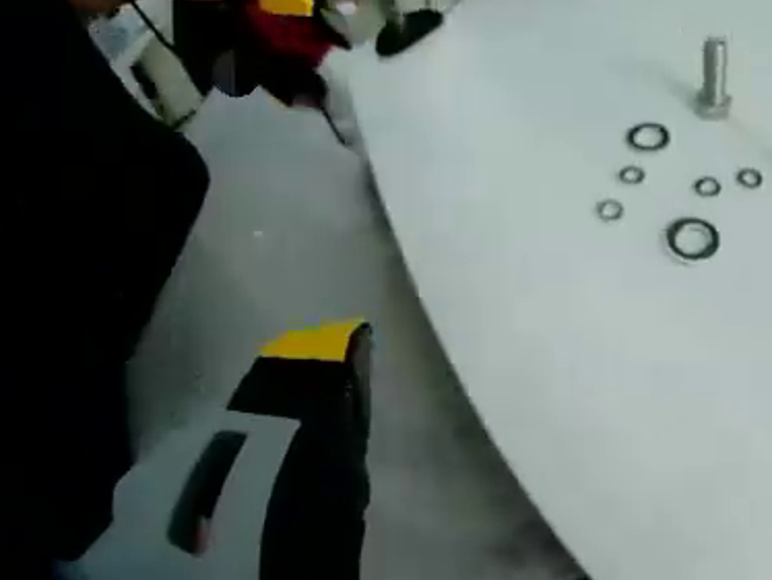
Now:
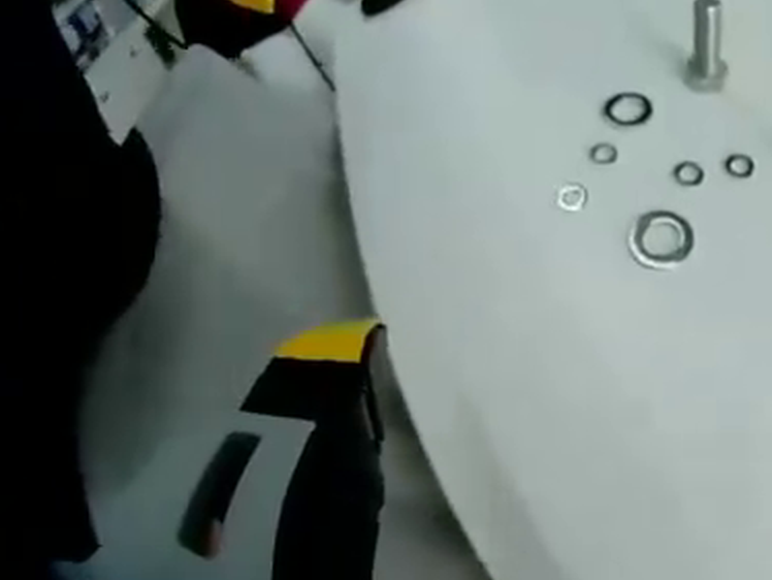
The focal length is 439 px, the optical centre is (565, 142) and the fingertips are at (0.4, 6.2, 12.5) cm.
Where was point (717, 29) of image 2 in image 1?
[723, 65]
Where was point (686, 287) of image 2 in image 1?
[715, 282]
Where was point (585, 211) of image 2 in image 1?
[620, 221]
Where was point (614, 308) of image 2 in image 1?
[655, 301]
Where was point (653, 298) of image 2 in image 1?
[687, 291]
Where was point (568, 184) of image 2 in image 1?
[603, 200]
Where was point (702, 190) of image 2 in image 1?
[721, 199]
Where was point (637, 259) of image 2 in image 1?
[672, 258]
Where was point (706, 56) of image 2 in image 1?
[715, 89]
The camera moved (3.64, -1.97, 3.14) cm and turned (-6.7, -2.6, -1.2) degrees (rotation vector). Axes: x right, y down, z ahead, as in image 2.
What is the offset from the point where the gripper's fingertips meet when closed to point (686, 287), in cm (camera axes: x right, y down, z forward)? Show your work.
In image 1: (715, 282)
Lens distortion: large, but it mostly cancels out here
Without the rotation = (715, 282) rotated by (6.7, 2.6, 1.2) degrees = (730, 232)
Parallax in y = 232 − 287 = -55 px
Pixels from centre = 232 − 142 = 90 px
Depth = (focal length × move down − pixels from centre × move ahead) / parallax = (439 × (-1.97) − 90 × 3.14) / (-55) = (-864.83 − 282.6) / (-55) = -1147.43 / (-55) = 20.9 cm
Right of the camera ≈ 6.2 cm
Down from the camera ≈ 7.4 cm
Offset = (right, down, depth) − fingertips = (6.2, 7.4, 20.9) − (0.4, 6.2, 12.5) = (5.8, 1.2, 8.4) cm
Between the fingers? no
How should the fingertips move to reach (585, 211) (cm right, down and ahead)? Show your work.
In image 1: (620, 221)
Lens distortion: small
Without the rotation = (620, 221) rotated by (6.7, 2.6, 1.2) degrees = (638, 171)
Parallax in x = 638 − 585 = 53 px
Pixels from centre = 638 − 565 = 73 px
Depth = (focal length × move right − pixels from centre × move ahead) / parallax = (439 × 3.64 − 73 × 3.14) / 53 = (1597.96 − 229.22) / 53 = 1368.74 / 53 = 25.8 cm
Right of the camera = (x − centre x) × depth / focal length = (585 − 565) × 25.8 / 439 = 1.2 cm
Down from the camera = (y − centre y) × depth / focal length = (211 − 142) × 25.8 / 439 = 4.1 cm
Offset = (right, down, depth) − fingertips = (1.2, 4.1, 25.8) − (0.4, 6.2, 12.5) = (0.8, -2.1, 13.3) cm
Between the fingers? no
